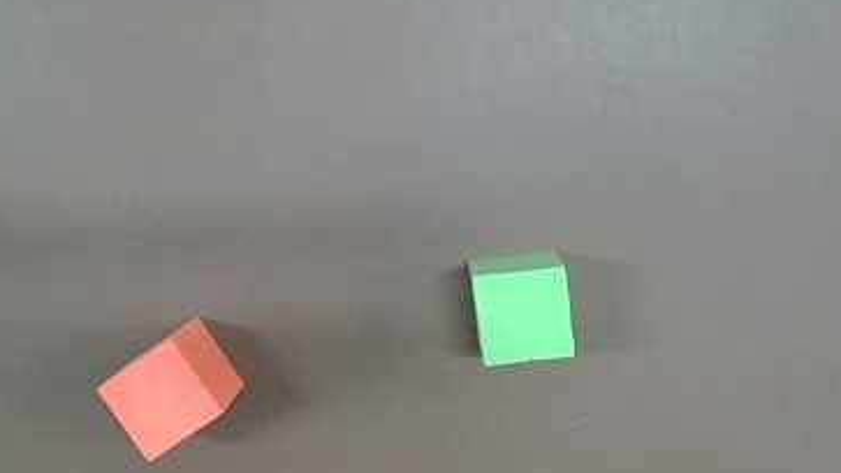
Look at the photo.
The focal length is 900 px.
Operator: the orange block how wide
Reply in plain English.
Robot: Side to side, the width of the orange block is about 79mm.
